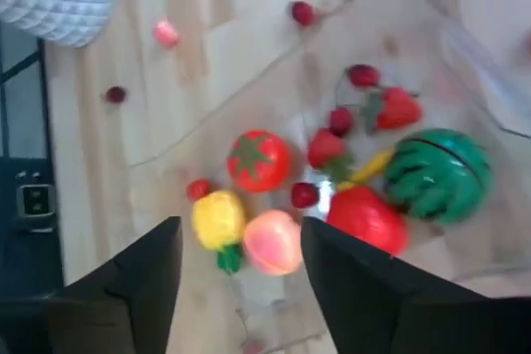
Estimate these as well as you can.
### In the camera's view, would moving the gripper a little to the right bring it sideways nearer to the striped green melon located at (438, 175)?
yes

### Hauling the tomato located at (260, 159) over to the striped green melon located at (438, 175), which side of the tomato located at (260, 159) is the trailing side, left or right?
left

